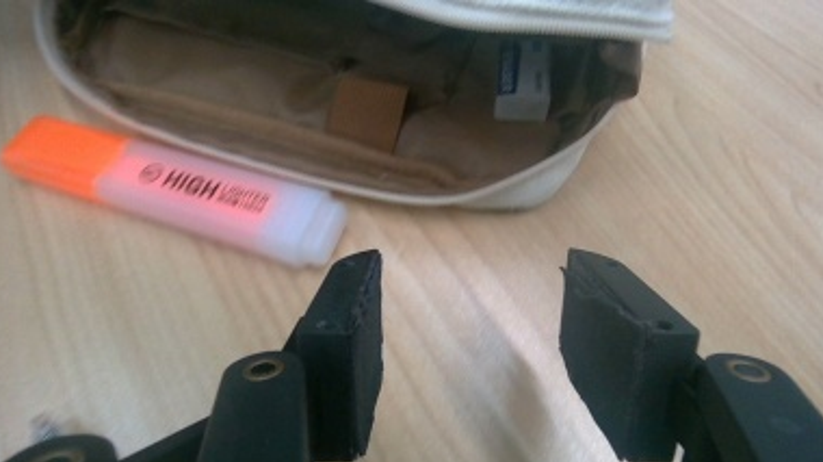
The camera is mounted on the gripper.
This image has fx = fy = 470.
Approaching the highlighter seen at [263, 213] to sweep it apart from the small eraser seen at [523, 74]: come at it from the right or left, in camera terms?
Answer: Right.
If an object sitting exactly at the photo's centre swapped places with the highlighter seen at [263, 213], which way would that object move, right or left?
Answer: Left.
